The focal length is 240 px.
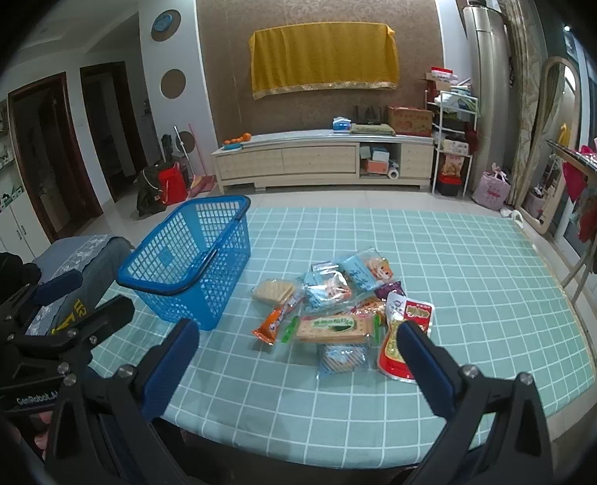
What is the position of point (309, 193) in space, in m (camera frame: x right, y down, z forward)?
(0.077, -0.362, 1.719)

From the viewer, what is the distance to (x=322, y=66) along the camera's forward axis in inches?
55.84

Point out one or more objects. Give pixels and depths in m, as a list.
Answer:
- snacks [335, 306]: 0.348 m
- green-labelled biscuit pack [335, 328]: 0.306 m
- small blue packet [341, 357]: 0.281 m
- red pouch [391, 362]: 0.275 m
- cracker pack [273, 290]: 0.375 m
- orange packet [271, 324]: 0.332 m

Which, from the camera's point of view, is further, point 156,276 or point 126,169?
point 126,169

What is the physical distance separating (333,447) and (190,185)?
225.2cm

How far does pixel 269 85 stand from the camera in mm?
1546

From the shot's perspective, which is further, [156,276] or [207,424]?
[156,276]

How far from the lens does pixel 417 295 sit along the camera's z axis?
1.233 feet

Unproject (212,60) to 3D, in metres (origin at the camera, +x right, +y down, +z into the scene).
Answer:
(-0.733, -1.578, 1.485)

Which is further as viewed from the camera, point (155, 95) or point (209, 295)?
point (155, 95)

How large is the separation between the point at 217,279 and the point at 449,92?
5.778 ft

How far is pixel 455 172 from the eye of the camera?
4.735 feet

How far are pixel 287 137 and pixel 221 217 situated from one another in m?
1.315

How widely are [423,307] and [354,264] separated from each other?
5.38 inches

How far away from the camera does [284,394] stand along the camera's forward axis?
0.267 metres

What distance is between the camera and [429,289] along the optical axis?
38.3 centimetres

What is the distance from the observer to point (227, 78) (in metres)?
1.596

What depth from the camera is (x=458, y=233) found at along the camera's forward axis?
50.3 centimetres
